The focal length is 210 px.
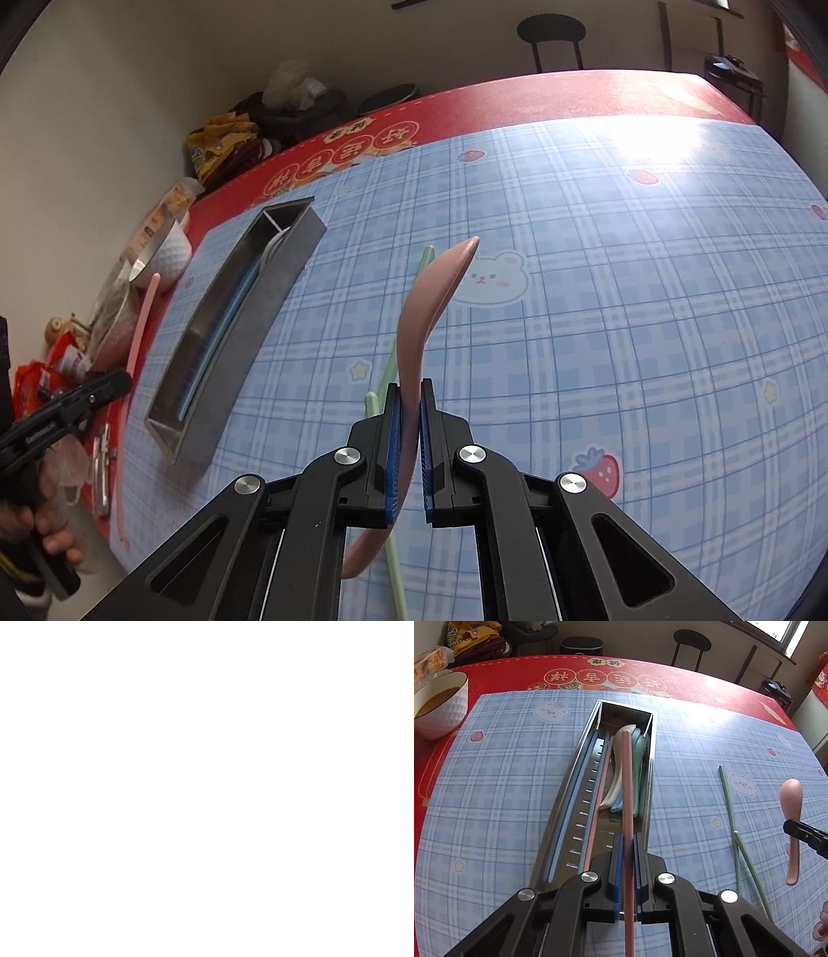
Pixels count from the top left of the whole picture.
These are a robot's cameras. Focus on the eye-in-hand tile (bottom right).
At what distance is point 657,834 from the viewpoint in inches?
9.39

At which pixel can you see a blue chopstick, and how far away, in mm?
[570,812], 232 mm

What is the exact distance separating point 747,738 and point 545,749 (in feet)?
1.374

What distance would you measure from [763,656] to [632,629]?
104.6cm

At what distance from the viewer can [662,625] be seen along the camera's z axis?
0.925 metres

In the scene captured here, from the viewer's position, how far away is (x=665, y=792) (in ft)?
0.897

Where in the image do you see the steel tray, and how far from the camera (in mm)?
(651, 777), 233 mm

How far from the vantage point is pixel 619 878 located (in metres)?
0.077

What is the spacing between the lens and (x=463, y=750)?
253 mm

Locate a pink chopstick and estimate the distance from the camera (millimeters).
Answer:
[599,796], 247 millimeters

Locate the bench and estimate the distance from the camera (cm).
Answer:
[512, 777], 24.6 cm

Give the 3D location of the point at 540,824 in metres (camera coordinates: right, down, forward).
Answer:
(-0.092, 0.041, 0.220)

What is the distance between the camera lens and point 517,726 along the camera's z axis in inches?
11.62

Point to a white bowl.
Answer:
(440,708)

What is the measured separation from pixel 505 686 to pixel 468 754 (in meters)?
0.203

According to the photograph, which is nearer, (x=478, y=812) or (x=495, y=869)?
(x=495, y=869)

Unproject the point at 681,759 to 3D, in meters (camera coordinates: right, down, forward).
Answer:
(0.095, -0.045, 0.313)

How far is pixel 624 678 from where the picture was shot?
43.6 cm

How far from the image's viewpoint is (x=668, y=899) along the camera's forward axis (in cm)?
6.7

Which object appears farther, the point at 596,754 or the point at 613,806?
the point at 596,754

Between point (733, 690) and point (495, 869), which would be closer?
point (495, 869)

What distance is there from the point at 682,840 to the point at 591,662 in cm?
47.9
